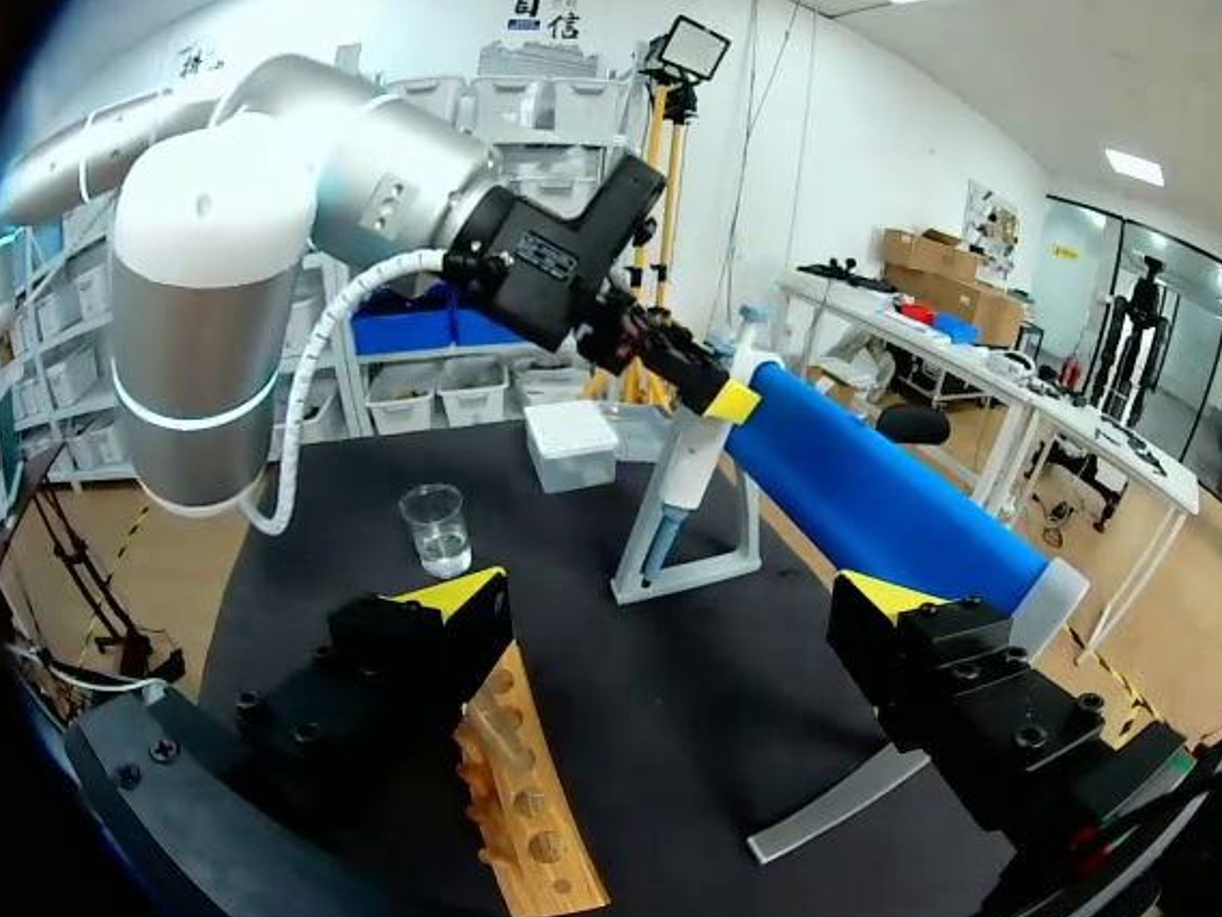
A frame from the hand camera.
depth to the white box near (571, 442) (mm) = 571
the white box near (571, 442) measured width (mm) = 114
